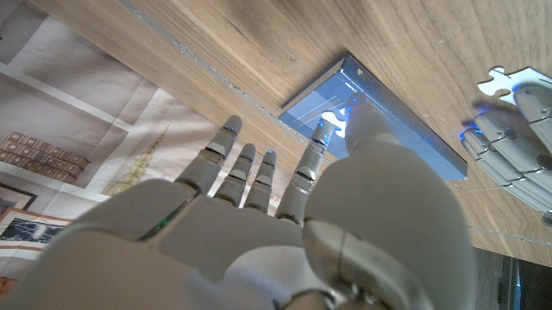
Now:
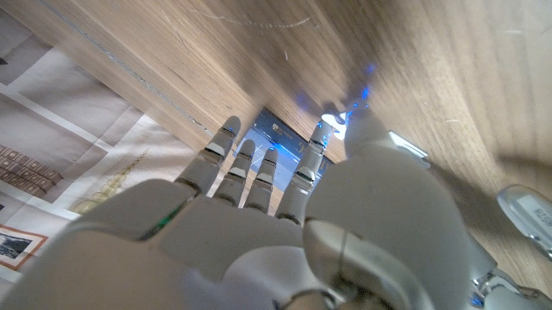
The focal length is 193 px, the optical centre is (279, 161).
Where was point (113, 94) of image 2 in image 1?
[123, 67]
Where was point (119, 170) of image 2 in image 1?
[144, 150]
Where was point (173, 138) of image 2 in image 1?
[192, 112]
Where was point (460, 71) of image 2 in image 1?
out of view
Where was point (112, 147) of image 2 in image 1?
[132, 126]
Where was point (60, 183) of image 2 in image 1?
[88, 168]
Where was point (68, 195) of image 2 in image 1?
[99, 178]
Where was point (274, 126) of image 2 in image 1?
[358, 71]
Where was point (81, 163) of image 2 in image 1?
[104, 145]
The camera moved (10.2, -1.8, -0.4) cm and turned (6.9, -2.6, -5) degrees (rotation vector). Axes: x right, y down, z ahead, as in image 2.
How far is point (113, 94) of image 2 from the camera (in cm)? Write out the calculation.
Match in image 1: (123, 67)
Lens distortion: small, but non-square pixels can throw off triangulation
Estimated depth ≈ 51.9 cm
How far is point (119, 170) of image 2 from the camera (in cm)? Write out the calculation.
Match in image 1: (144, 150)
Lens distortion: small
Without the rotation = (144, 150) rotated by (-6.9, 2.6, 5) degrees = (157, 162)
Parallax in x = 157 − 119 = 38 px
Pixels from centre = 157 − 279 = -122 px
Depth = (focal length × move right − pixels from centre × move ahead) ÷ parallax = (193 × 10.2 − (-122) × (-0.4)) ÷ 38 = (1968.6 − 48.8) ÷ 38 = 1919.8 ÷ 38 = 50.5 cm
